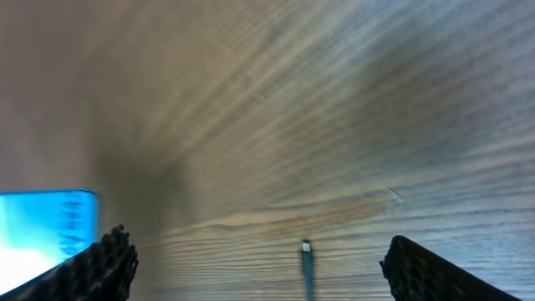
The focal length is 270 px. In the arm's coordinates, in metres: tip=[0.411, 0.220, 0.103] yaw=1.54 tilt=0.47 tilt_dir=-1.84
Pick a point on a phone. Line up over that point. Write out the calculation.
Phone: at (48, 221)
Going straight down, the gripper lands at: (337, 154)
Offset right in the image ≈ -0.160 m
Offset up in the image ≈ -0.039 m
Image right, in the arm's axes = (cos(yaw), sin(yaw)) = (cos(1.54), sin(1.54)) = (0.031, 1.000)
Image up, in the arm's axes = (-sin(yaw), cos(yaw)) = (-1.000, 0.031)
Move = offset right × image right + offset up × image up = -0.160 × (0.031, 1.000) + (-0.039) × (-1.000, 0.031) = (0.034, -0.161) m
Goal = tip + move = (0.411, 0.220) + (0.034, -0.161) = (0.445, 0.059) m
Distance to move = √(0.034² + (-0.161)²) = 0.165 m
Lined up already (within 0.02 m)? 0.165 ≥ 0.02, so no
